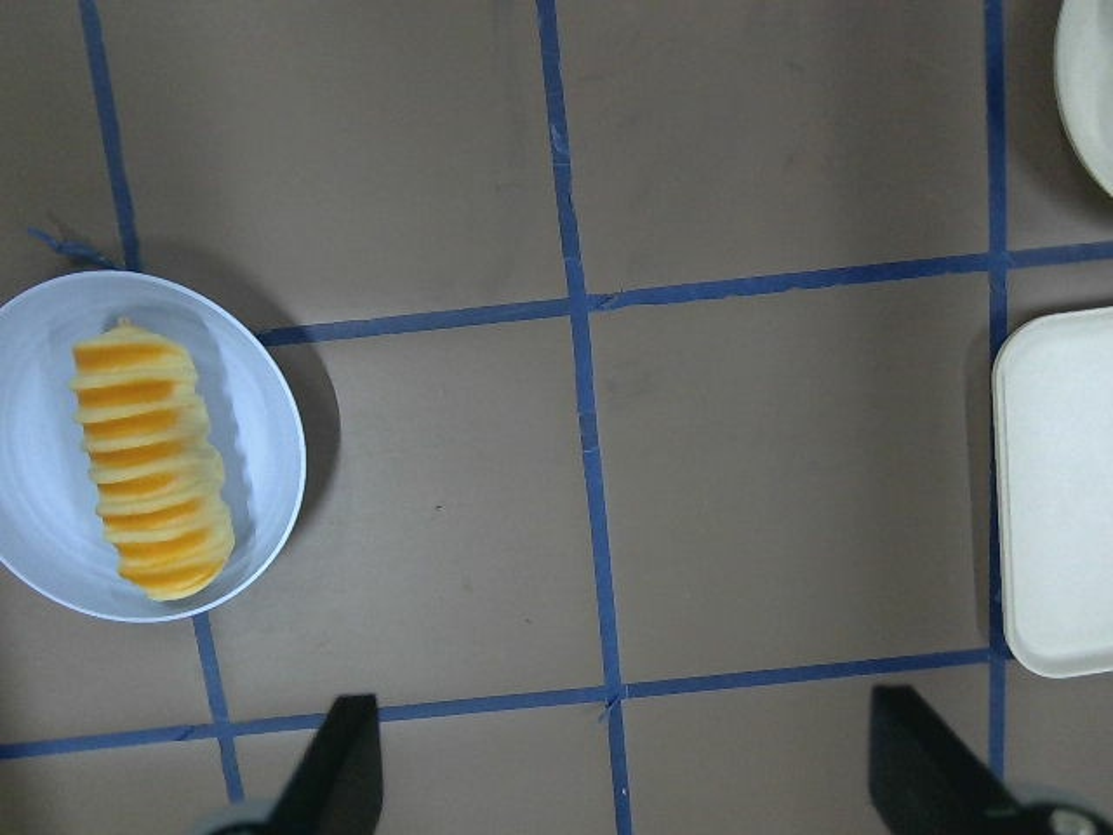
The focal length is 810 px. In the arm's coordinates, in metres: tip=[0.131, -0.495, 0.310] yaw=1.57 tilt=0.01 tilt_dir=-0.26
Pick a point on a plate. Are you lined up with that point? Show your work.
Plate: at (56, 548)
Where the gripper would land: (583, 452)
Error right in the picture: about -0.311 m
Error up in the picture: about -0.050 m
Picture right, in the arm's axes = (cos(yaw), sin(yaw)) = (cos(1.57), sin(1.57)) = (0.001, 1.000)
Picture up, in the arm's axes = (-sin(yaw), cos(yaw)) = (-1.000, 0.001)
Move = error right * picture right + error up * picture up = -0.311 * (0.001, 1.000) + (-0.050) * (-1.000, 0.001) = (0.050, -0.311) m
Goal = tip + move = (0.131, -0.495) + (0.050, -0.311) = (0.181, -0.806) m
Length of the move = sqrt(0.050^2 + (-0.311)^2) = 0.315 m
Lined up (within 0.02 m)? 0.315 >= 0.02, so no
